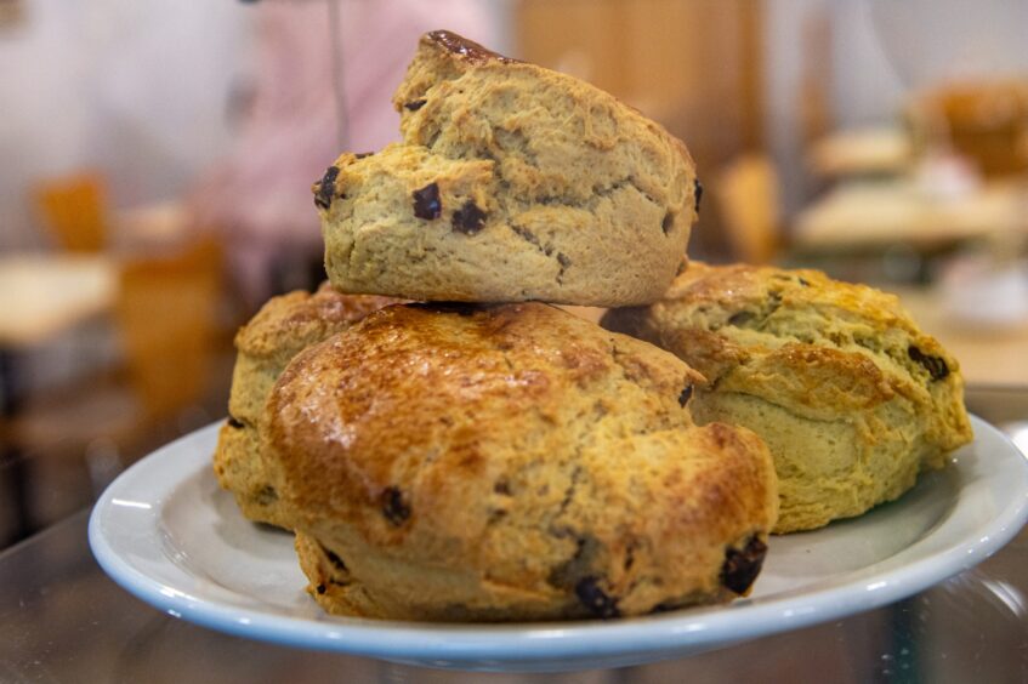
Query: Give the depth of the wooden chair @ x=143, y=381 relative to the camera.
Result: About 3.96 m.
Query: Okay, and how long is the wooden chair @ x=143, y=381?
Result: 0.80 m end to end.
